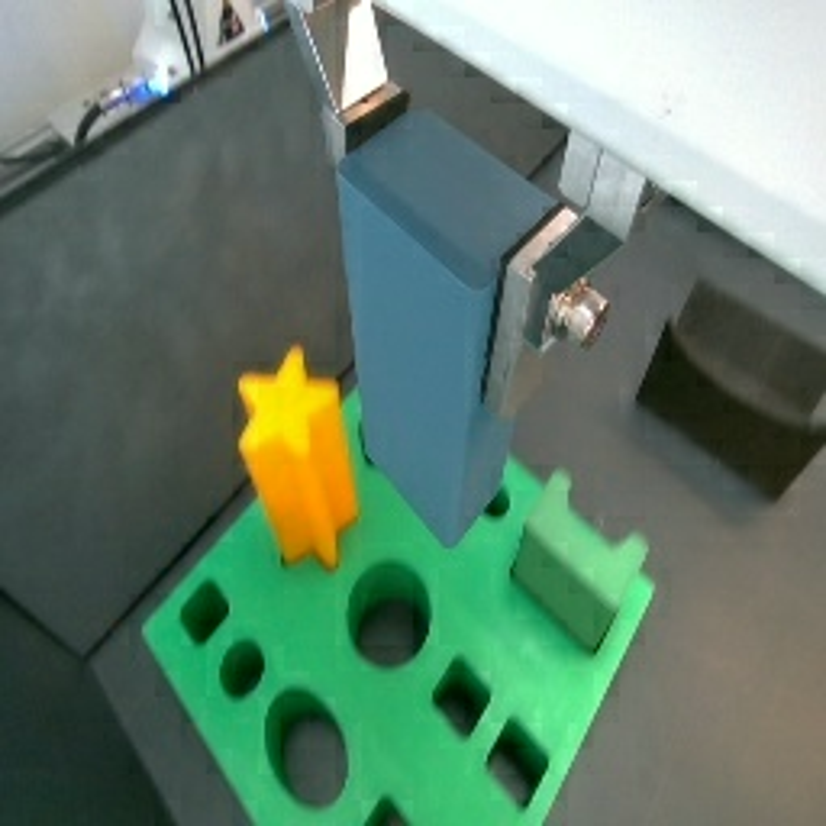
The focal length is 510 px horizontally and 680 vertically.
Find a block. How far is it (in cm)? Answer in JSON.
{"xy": [563, 559], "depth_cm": 27.3}
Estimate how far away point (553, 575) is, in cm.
28.4
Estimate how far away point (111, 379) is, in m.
0.361
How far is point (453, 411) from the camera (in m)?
0.145
